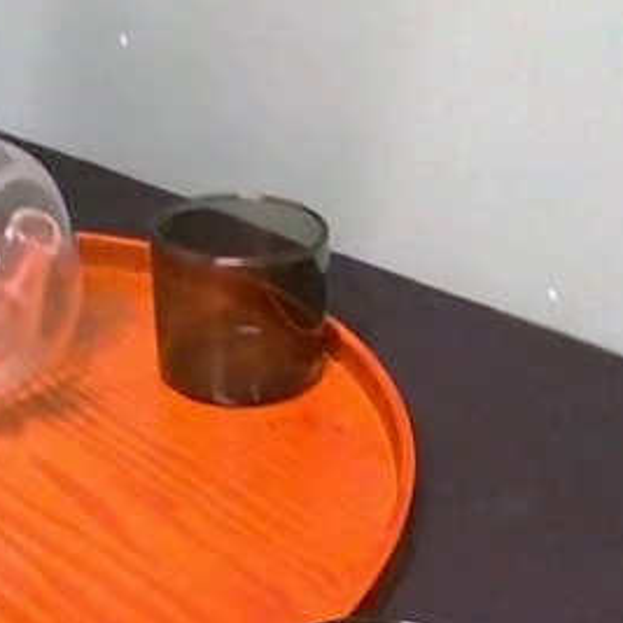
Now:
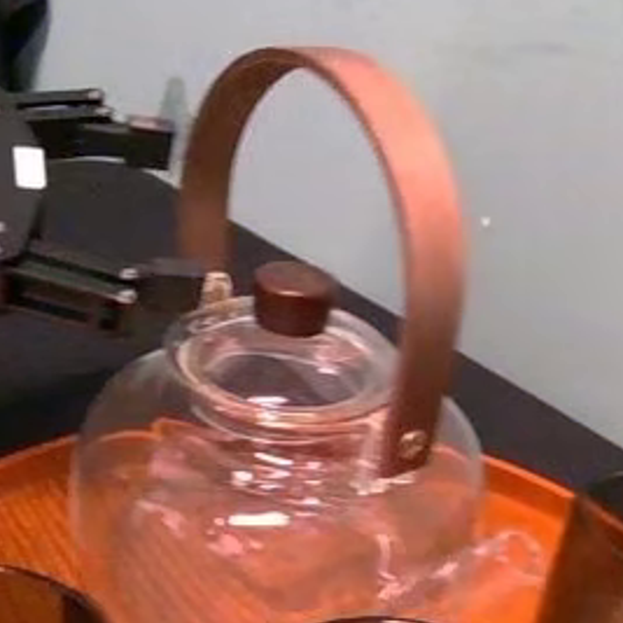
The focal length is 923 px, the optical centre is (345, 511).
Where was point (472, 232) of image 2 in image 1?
[110, 50]
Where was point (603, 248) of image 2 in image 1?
[220, 38]
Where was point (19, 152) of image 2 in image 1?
out of view
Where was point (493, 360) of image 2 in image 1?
[158, 177]
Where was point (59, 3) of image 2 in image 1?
out of view
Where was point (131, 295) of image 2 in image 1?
out of view
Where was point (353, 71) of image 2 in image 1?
out of view
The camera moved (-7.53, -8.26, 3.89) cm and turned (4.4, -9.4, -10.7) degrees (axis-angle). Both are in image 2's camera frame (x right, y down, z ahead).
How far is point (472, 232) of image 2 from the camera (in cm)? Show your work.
Same point in image 1: (110, 50)
Lens distortion: small
Corrected for the turn = (110, 50) rotated by (-4.4, 9.4, 10.7) degrees = (348, 124)
Parallax in x = 348 − 472 = -124 px
Pixels from centre = 348 − 345 = 3 px
Depth = (focal length × move right − pixels from centre × move ahead) ÷ parallax = (923 × (-7.53) − 3 × 3.89) ÷ (-124) = (-6950.19 − 11.67) ÷ (-124) = -6961.86 ÷ (-124) = 56.1 cm
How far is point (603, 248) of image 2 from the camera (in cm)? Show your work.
Same point in image 1: (220, 38)
Lens distortion: small
Corrected for the turn = (220, 38) rotated by (-4.4, 9.4, 10.7) degrees = (453, 124)
Parallax in x = 453 − 603 = -150 px
Pixels from centre = 453 − 345 = 108 px
Depth = (focal length × move right − pixels from centre × move ahead) ÷ parallax = (923 × (-7.53) − 108 × 3.89) ÷ (-150) = (-6950.19 − 420.12) ÷ (-150) = -7370.31 ÷ (-150) = 49.1 cm
